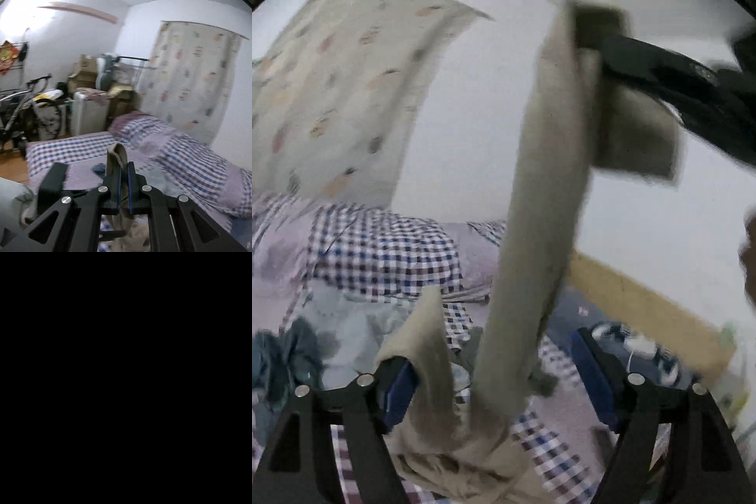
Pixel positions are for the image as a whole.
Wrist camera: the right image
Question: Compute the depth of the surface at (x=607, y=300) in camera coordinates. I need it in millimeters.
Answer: 1175 mm

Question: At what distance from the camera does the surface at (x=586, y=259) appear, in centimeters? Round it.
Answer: 136 cm

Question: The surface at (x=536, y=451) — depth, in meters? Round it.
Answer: 0.41 m

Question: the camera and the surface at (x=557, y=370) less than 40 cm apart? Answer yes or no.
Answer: No

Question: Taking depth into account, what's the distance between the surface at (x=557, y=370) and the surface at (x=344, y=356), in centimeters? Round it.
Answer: 72 cm

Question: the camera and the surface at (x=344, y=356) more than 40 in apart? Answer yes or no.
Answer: No

